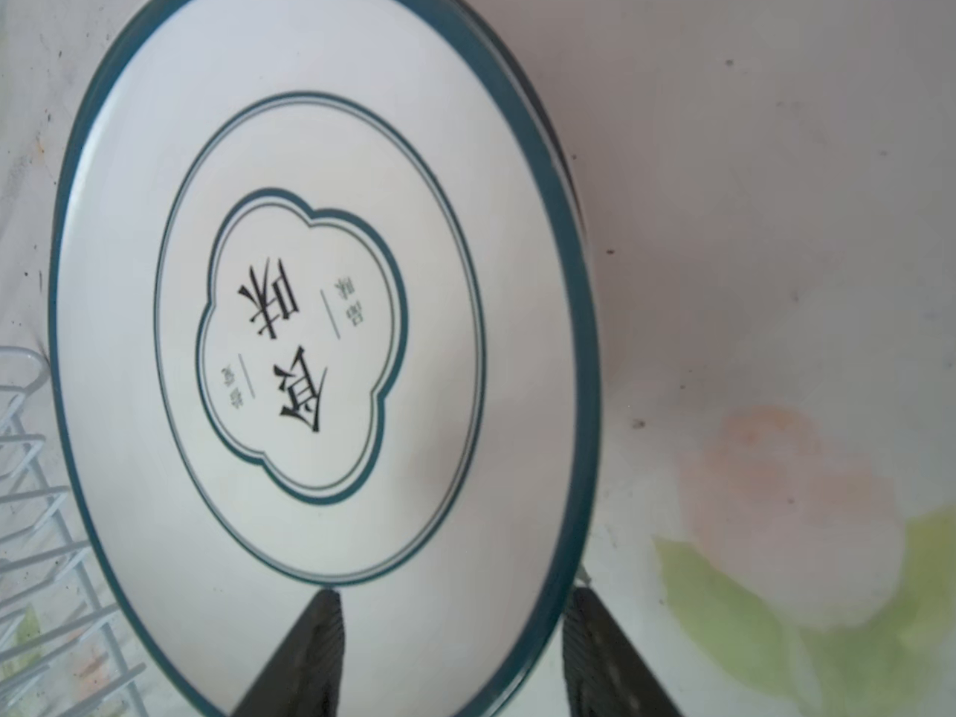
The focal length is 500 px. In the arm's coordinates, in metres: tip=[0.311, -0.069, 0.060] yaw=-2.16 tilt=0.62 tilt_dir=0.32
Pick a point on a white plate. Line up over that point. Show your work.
White plate: pixel (325, 349)
Where the gripper would land: (483, 571)
Offset right in the image ~ -0.047 m
Offset up in the image ~ 0.042 m
Image right, in the arm's axes = (cos(yaw), sin(yaw)) = (cos(-2.16), sin(-2.16)) = (-0.556, -0.831)
Image up, in the arm's axes = (-sin(yaw), cos(yaw)) = (0.831, -0.556)
Move = offset right * image right + offset up * image up = -0.047 * (-0.556, -0.831) + 0.042 * (0.831, -0.556) = (0.061, 0.016) m
Goal = tip + move = (0.311, -0.069) + (0.061, 0.016) = (0.372, -0.053) m
Length of the move = sqrt(0.061**2 + 0.016**2) = 0.063 m
Already lined up (within 0.02 m)? 0.063 >= 0.02, so no
